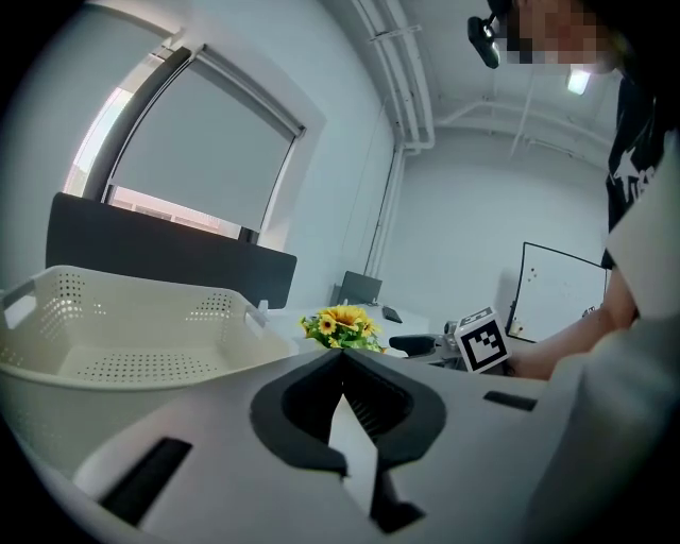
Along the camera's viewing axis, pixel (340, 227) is 104.6 cm out.
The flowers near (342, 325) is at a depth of 31.1 cm.
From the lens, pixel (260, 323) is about 23.0 cm away.
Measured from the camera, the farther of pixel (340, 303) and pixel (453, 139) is pixel (453, 139).
